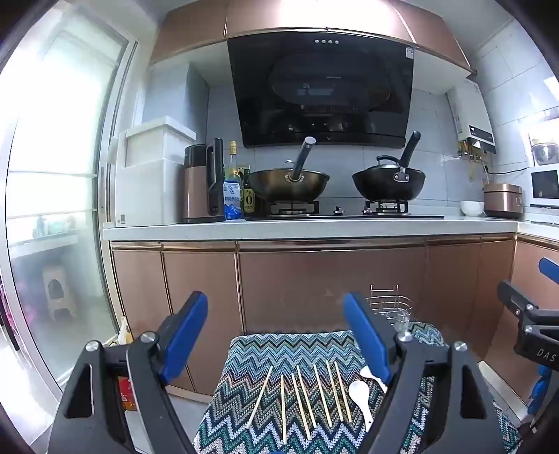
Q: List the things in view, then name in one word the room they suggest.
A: Kitchen
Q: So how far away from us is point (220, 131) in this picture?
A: 43.8 inches
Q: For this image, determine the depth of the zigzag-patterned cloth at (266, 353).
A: 20.1 inches
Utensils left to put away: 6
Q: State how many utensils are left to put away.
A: There are 6 utensils left to put away.
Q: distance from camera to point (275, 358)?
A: 19.2 inches
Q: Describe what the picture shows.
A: Blue-tipped robot grippers are in front of a kitchen counter with two pans on a stove, and chopsticks and white spoons lie on a patterned cloth below.
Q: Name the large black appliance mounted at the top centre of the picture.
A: A range hood
